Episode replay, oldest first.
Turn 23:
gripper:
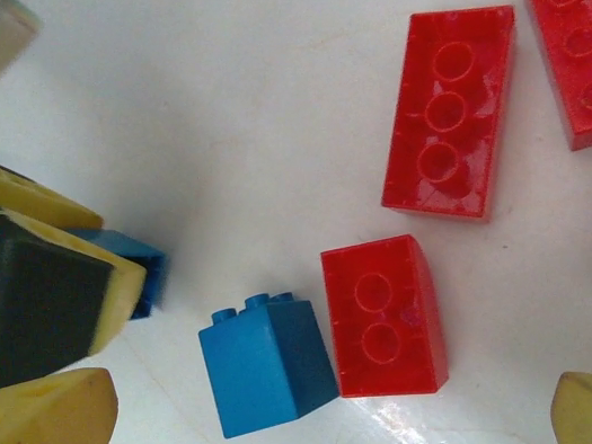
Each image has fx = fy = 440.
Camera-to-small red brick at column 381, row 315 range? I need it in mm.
~141mm

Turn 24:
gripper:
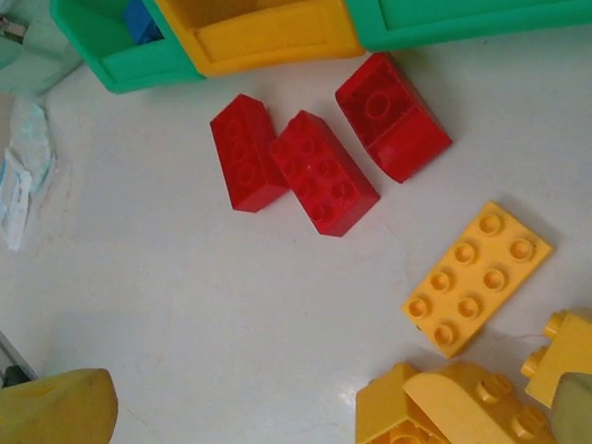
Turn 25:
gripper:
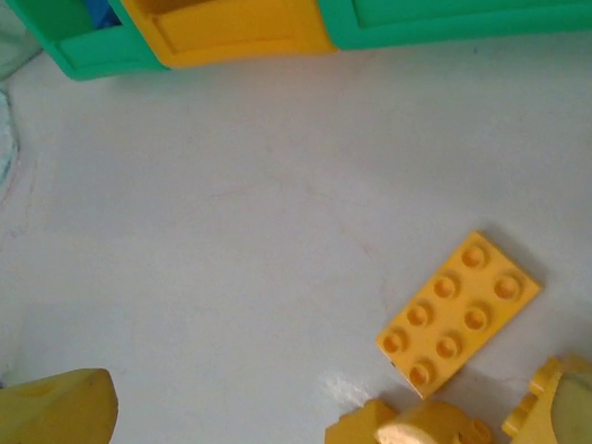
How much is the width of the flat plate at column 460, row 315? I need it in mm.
~31mm

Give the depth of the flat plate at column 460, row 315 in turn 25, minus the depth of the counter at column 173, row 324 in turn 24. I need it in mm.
-158mm

